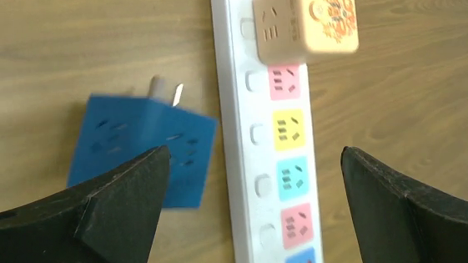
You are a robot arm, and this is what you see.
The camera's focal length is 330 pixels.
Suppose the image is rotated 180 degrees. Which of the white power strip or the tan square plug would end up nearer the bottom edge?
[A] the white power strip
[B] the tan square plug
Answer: [B]
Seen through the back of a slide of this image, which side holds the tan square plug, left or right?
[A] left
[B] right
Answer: [A]
